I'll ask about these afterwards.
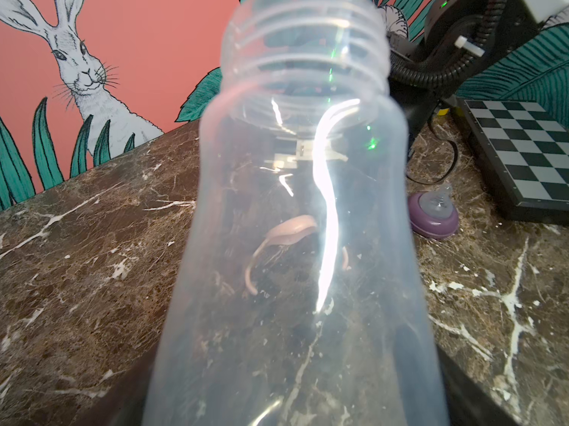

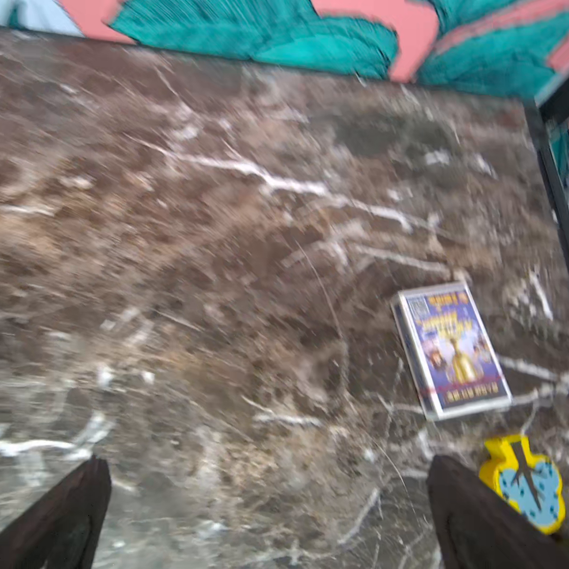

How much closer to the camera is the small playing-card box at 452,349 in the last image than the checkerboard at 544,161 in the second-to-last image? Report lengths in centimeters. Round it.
14 cm.

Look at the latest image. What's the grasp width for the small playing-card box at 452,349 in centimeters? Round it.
~7 cm.

